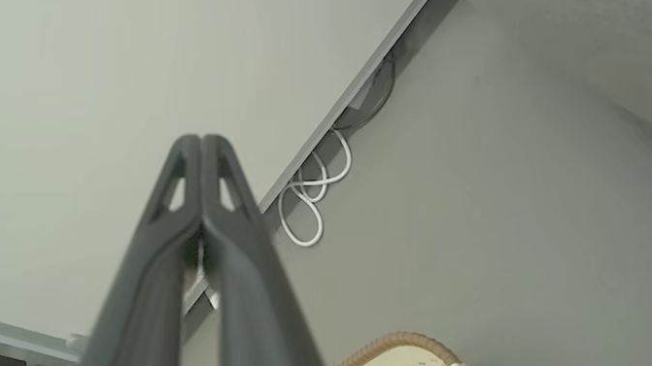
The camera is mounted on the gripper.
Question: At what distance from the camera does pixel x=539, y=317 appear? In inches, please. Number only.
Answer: 21.5

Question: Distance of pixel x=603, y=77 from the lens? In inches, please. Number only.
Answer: 12.9

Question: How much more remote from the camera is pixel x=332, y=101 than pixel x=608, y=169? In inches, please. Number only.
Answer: 9.2

